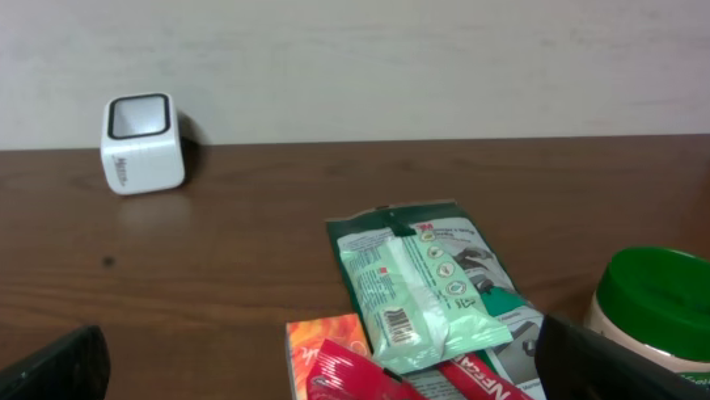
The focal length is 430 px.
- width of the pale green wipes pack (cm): 7.6
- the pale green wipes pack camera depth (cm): 26.0
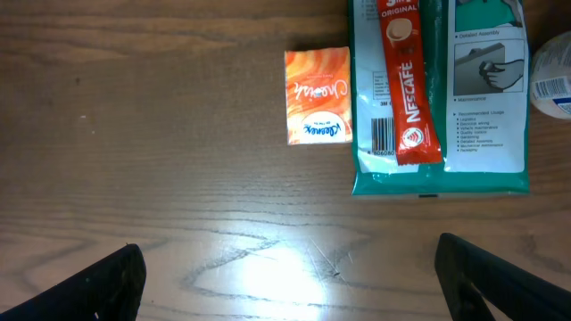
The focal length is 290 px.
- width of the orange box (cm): 4.9
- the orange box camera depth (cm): 22.2
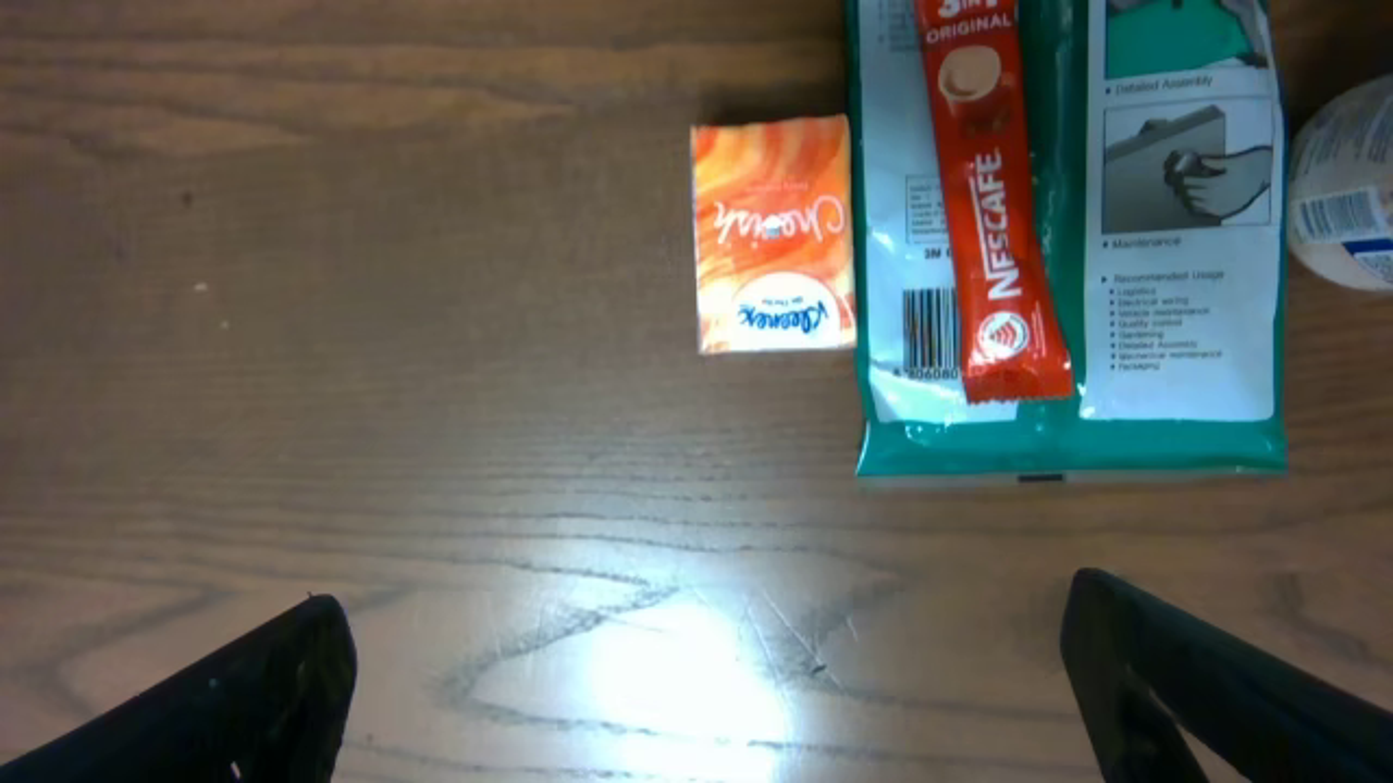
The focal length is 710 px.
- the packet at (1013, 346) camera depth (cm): 22.6
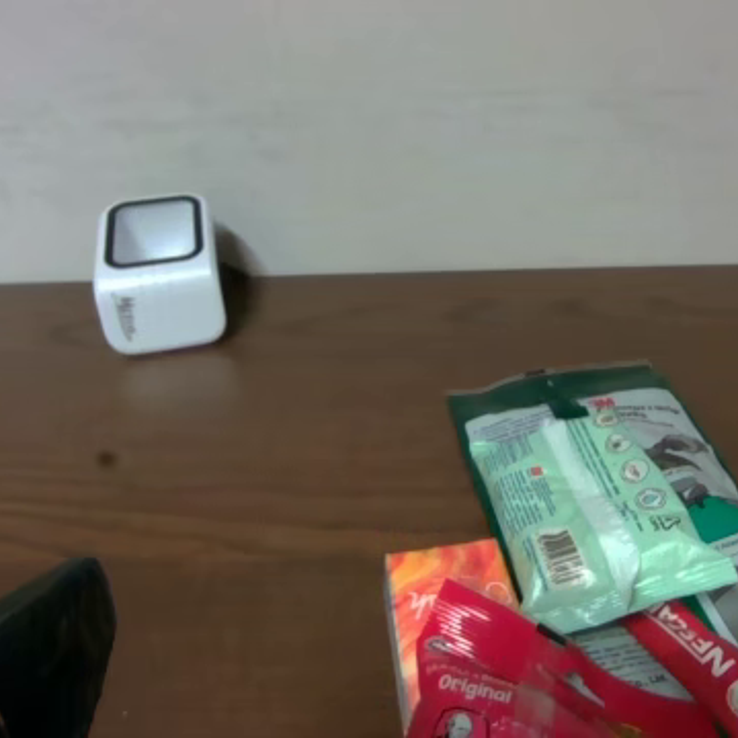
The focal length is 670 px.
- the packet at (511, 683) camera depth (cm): 22.1
